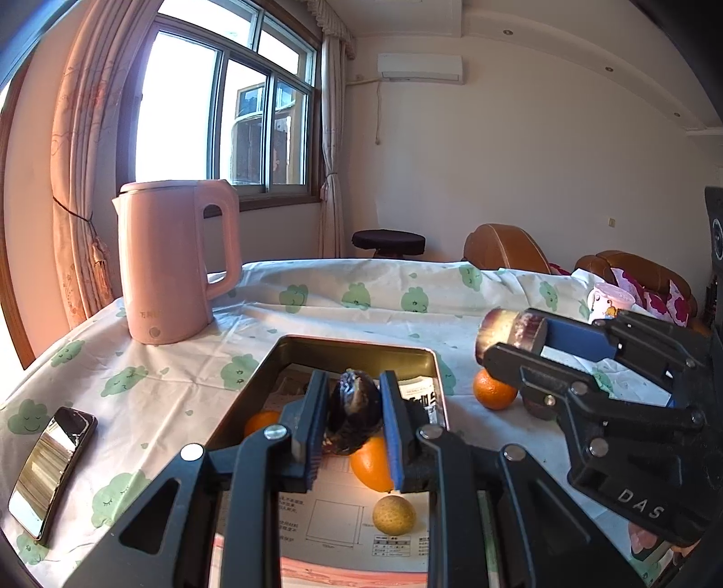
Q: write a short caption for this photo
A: a robot gripper holds a dark, shiny item over a metal box of fruit on a table.
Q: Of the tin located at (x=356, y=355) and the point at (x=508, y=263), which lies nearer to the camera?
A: The tin located at (x=356, y=355).
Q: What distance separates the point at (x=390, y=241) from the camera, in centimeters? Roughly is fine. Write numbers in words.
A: Two hundred six centimetres.
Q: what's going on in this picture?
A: black gripper jaws are holding a dark wrapped-looking item above an open metal box with orange fruit in it, on a table with a green-patterned cloth, a pink kettle and a phone, while another gripper on the right holds a round object.
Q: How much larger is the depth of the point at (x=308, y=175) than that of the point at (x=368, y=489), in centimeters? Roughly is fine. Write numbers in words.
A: One hundred ninety-seven centimetres.
